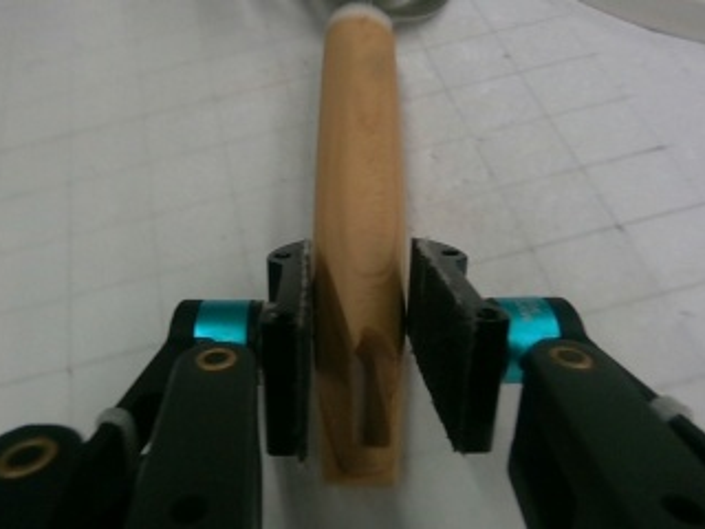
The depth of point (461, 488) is 10.0 cm.
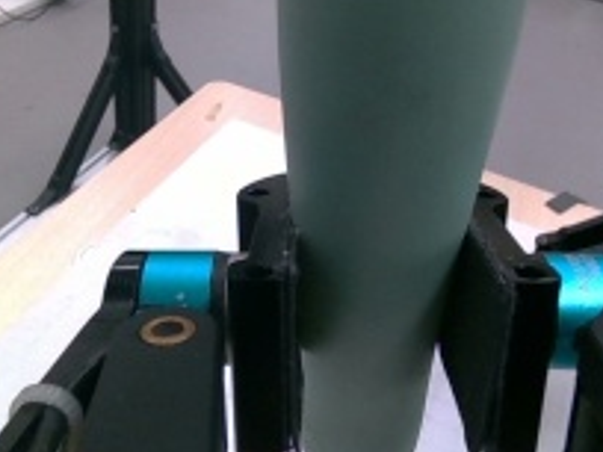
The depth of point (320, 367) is 10.3 cm.
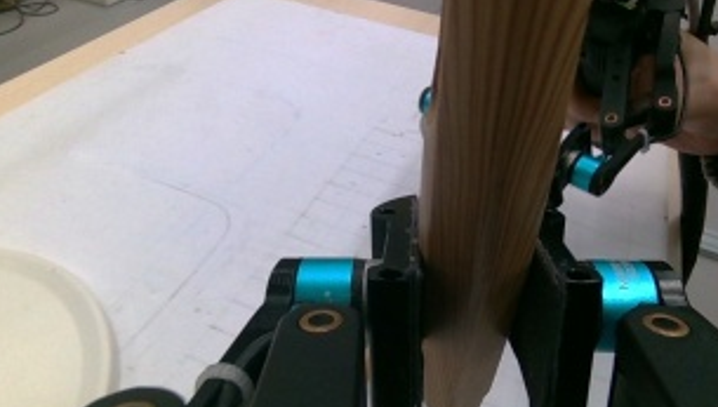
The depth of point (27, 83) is 46.8 cm.
